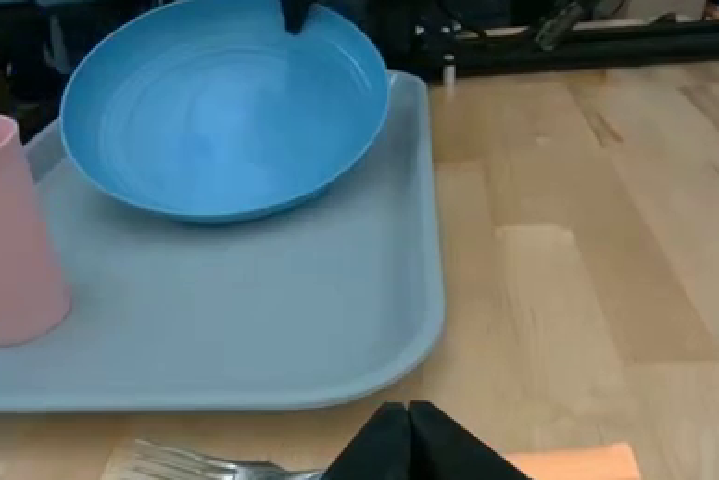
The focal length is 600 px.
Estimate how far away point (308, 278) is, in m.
0.358
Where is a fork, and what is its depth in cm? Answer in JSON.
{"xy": [180, 475], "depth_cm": 25.6}
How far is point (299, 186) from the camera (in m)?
0.436
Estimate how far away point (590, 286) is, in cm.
32.7
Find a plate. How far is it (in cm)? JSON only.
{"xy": [225, 112], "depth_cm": 47.8}
